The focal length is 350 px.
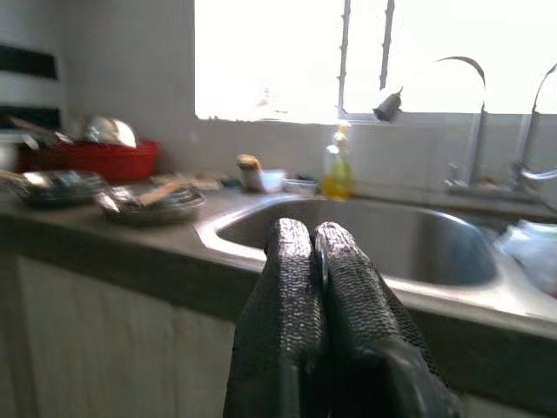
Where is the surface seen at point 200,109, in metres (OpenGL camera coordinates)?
(-0.239, 0.291, -1.089)

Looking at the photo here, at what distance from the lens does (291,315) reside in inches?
2.39

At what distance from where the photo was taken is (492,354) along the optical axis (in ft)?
1.09

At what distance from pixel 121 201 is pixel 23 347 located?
1.550 ft

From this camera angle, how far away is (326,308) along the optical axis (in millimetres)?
68

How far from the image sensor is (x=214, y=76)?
3.640 ft

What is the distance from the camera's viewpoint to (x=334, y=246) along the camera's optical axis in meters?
0.08

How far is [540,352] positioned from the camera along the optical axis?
12.34 inches

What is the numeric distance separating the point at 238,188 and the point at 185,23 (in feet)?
1.74

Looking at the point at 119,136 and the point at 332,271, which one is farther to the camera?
the point at 119,136

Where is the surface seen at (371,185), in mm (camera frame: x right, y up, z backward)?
(238, 48, -908)

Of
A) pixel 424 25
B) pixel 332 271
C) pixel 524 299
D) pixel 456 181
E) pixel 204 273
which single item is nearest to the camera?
pixel 332 271

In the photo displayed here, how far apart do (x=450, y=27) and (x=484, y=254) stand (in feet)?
1.90

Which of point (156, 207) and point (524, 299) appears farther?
point (156, 207)

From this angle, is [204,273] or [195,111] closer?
[204,273]

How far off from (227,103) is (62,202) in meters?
0.59

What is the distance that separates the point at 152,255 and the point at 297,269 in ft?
1.52

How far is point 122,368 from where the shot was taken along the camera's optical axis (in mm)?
617

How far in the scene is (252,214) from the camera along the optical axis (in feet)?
2.35

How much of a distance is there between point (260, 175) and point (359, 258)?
0.83 meters

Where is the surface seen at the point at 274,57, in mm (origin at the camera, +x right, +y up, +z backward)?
(-10, 423, -1019)

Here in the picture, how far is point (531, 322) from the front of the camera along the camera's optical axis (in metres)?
0.33

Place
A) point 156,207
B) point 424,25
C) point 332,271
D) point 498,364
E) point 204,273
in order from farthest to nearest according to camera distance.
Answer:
1. point 424,25
2. point 156,207
3. point 204,273
4. point 498,364
5. point 332,271
